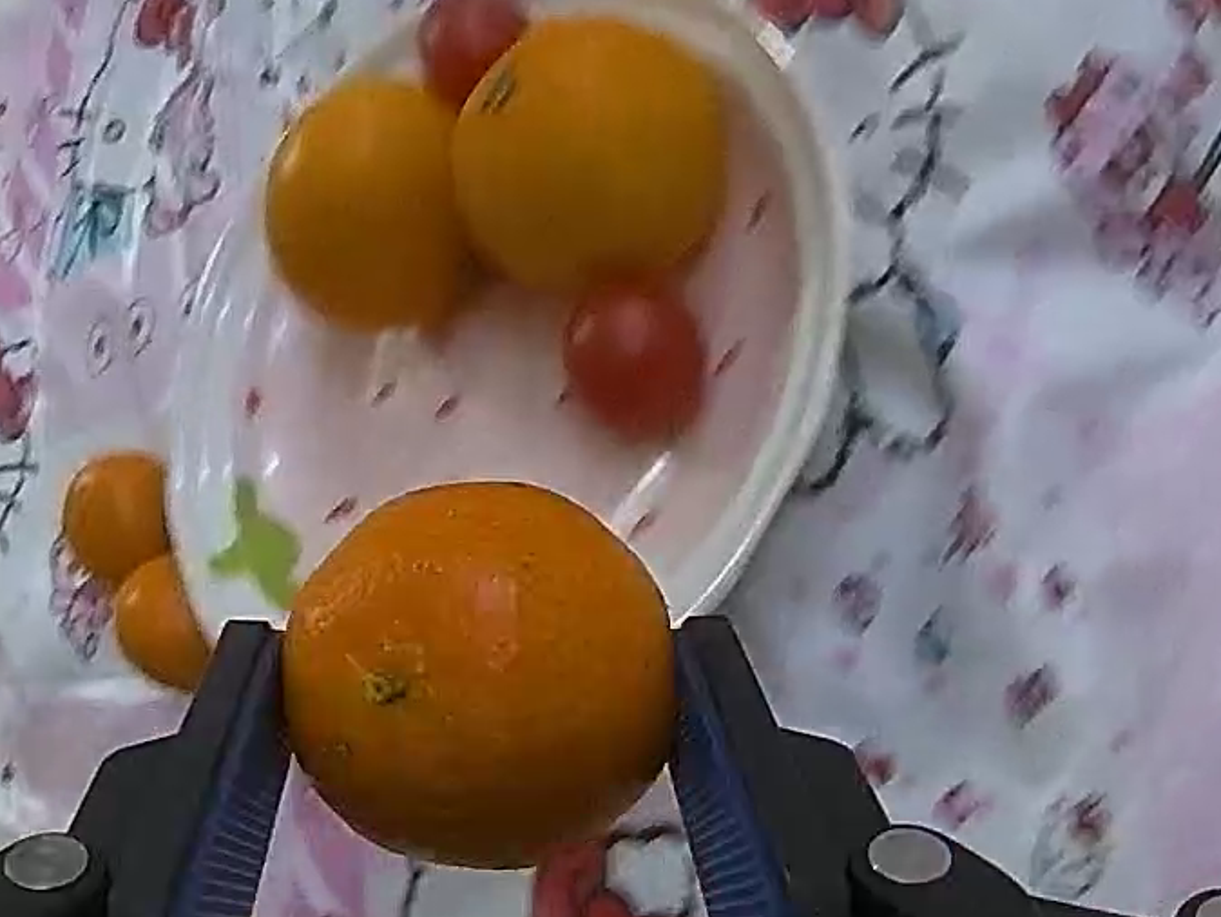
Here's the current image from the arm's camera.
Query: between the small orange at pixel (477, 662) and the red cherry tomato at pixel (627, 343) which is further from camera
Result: red cherry tomato
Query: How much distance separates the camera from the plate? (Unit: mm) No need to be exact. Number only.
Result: 311
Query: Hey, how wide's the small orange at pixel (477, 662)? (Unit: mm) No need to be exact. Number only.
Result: 40
